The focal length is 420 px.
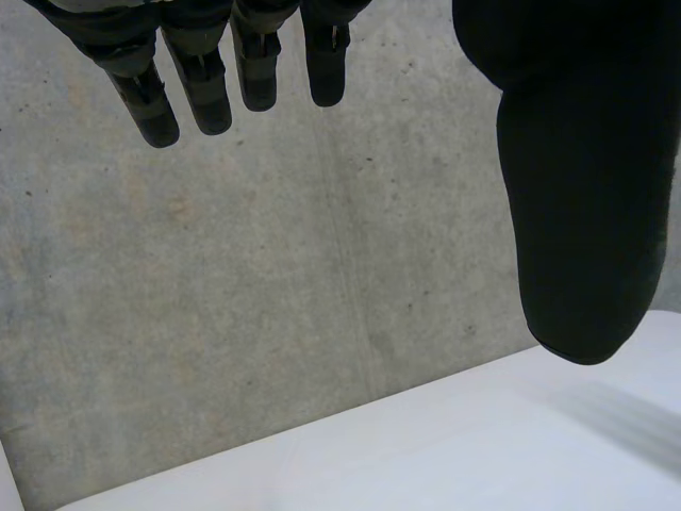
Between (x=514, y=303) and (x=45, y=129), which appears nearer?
(x=45, y=129)

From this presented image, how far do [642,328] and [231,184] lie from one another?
83.5 cm

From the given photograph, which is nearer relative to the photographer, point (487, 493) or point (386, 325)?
point (487, 493)

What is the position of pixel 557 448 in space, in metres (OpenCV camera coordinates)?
(0.295, 0.260, 0.567)

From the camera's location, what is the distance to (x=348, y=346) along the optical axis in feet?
2.434

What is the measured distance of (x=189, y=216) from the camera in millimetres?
653

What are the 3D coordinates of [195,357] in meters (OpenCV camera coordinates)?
(-0.236, 0.158, 0.672)

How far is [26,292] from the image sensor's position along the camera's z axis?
1.969 feet

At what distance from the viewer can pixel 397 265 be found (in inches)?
29.70

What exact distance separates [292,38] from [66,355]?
604mm

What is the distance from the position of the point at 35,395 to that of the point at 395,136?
0.699 metres

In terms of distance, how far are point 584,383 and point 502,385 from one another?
5.10 inches

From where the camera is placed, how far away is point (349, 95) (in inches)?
27.80

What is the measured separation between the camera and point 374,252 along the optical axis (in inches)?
29.15

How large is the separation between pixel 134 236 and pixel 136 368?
0.678 feet

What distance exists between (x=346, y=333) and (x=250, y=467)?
0.262 metres

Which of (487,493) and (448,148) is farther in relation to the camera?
(448,148)

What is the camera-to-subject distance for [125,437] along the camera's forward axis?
653 millimetres

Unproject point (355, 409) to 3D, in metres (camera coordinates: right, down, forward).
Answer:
(0.026, 0.269, 0.747)

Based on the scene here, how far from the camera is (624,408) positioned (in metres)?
0.616

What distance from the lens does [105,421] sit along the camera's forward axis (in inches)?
25.33
